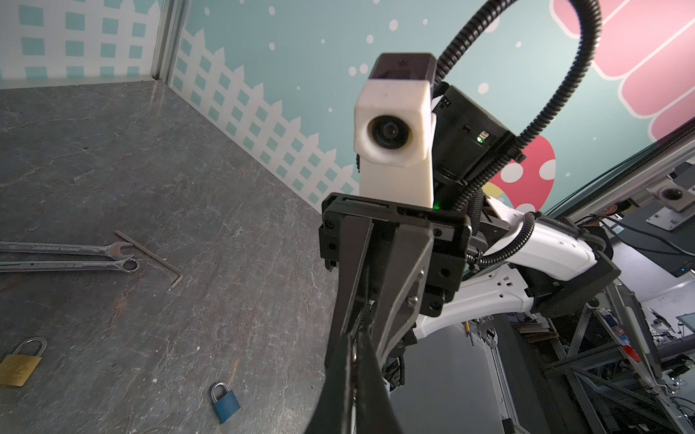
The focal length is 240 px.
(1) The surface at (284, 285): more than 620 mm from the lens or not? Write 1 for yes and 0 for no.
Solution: 0
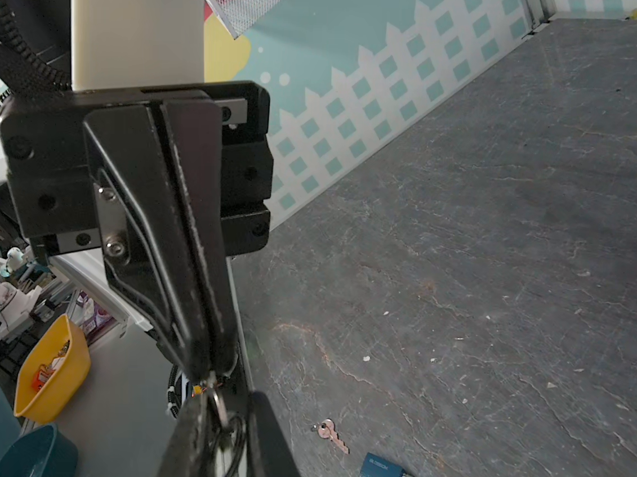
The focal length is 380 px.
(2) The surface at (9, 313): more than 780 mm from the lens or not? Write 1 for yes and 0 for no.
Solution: 1
